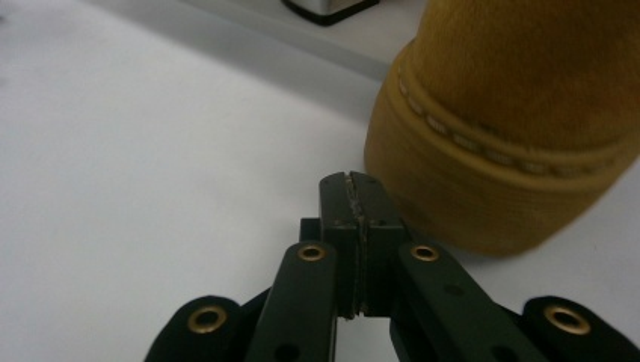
Q1. What distance is the white mat at (x=151, y=151) from the camera at?
A1. 15.9 centimeters

Q2. Which is farther out, the spot at pixel (x=17, y=65) or the spot at pixel (x=109, y=272)?
A2. the spot at pixel (x=17, y=65)

Q3. Out of the spot at pixel (x=104, y=50) and the spot at pixel (x=347, y=136), which one is the farther away?
A3. the spot at pixel (x=104, y=50)

Q4. Please verify whether the lens is less than 5.9 centimeters from the spot at pixel (x=273, y=248).
A4. no

Q5. What's the z-distance of the spot at pixel (x=166, y=133) from the camera?
A5. 16.6 centimeters

Q6. what depth is the spot at pixel (x=532, y=281) at
A6. 11.9 centimeters

